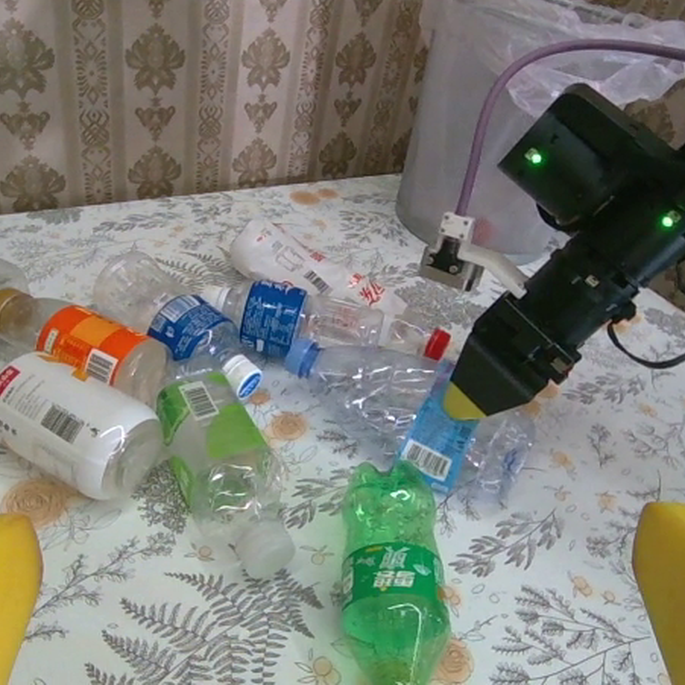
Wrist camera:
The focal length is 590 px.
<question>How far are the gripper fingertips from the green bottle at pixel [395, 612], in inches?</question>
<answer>10.0 in</answer>
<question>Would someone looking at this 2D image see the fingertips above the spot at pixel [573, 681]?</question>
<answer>yes</answer>
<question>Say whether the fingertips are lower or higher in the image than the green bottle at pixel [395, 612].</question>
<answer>higher</answer>
